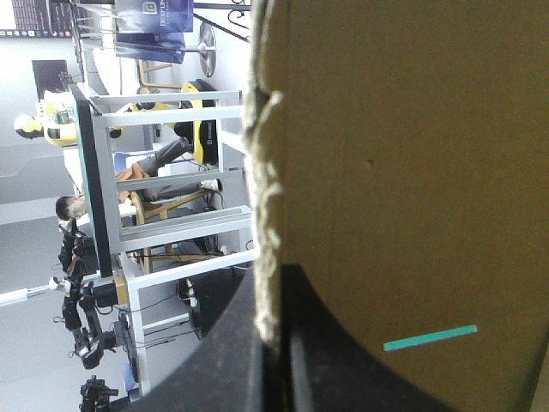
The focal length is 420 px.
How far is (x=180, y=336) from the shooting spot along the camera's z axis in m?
2.73

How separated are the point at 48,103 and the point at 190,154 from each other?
54.23 inches

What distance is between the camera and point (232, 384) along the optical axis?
65 mm

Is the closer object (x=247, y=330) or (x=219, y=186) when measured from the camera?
(x=247, y=330)

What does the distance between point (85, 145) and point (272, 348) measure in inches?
68.32

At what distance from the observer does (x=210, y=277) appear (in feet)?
7.15

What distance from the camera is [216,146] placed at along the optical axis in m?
3.25

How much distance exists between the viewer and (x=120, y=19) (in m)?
2.16

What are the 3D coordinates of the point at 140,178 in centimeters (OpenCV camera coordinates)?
(-111.2, -5.8, 360.9)

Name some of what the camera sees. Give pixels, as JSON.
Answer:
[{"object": "board", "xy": [411, 172]}]

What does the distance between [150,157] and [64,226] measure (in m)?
1.31

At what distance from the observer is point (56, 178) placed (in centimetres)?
454.4

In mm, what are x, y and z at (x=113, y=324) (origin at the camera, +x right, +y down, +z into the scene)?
(-778, 691, 2111)

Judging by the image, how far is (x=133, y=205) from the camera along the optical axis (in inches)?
129.52

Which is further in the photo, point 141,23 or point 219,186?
point 219,186

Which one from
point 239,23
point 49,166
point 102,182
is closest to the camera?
point 102,182

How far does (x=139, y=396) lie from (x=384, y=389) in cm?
226.6

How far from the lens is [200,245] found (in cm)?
361.8
